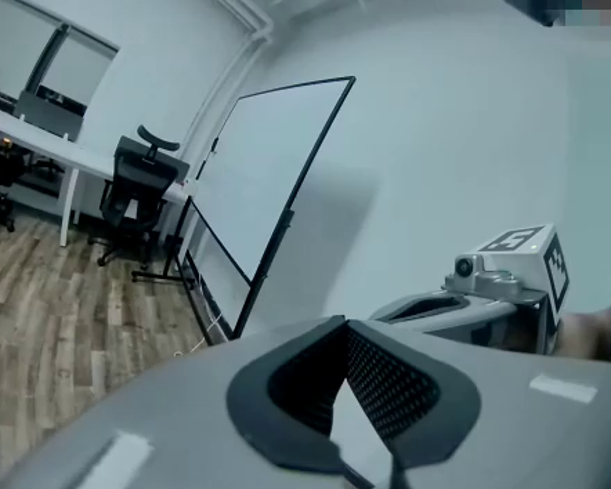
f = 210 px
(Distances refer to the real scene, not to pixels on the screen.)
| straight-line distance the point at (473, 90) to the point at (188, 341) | 2.253 m. |
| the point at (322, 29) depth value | 1.633 m. |
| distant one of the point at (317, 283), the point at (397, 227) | The point at (317, 283). |
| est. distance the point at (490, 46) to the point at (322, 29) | 1.914 m. |
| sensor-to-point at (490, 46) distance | 0.545 m. |
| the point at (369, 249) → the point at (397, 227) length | 0.162 m. |
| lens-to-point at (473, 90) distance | 0.632 m. |
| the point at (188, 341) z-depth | 1.358 m. |
